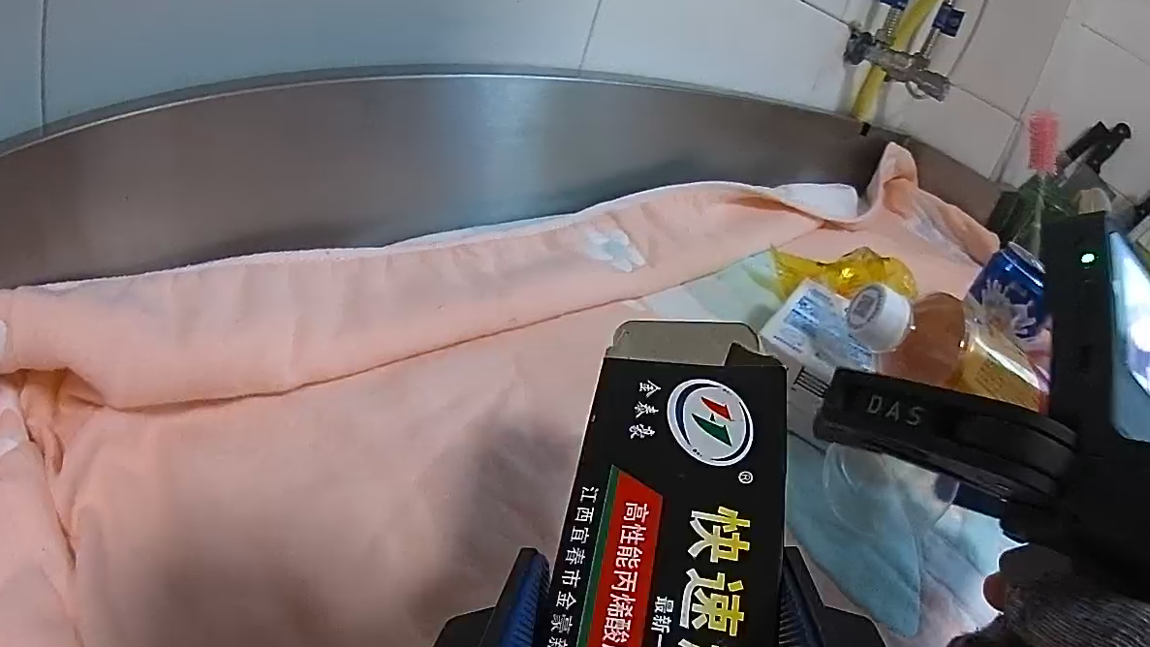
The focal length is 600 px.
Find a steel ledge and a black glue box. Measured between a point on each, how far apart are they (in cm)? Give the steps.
Steel ledge: at (364, 164), depth ≈ 25.9 cm
Black glue box: at (665, 580), depth ≈ 10.6 cm
Gap in the image plane ≈ 21.7 cm
Depth gap = 25.9 - 10.6 = 15.3 cm
Distance = √(gap in the image plane² + depth gap²) = √(21.7² + 15.3²) = 26.6 cm
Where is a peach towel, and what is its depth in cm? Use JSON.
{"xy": [267, 483], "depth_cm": 18.6}
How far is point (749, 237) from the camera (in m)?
0.477
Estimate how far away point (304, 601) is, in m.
0.160
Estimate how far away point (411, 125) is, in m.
0.266
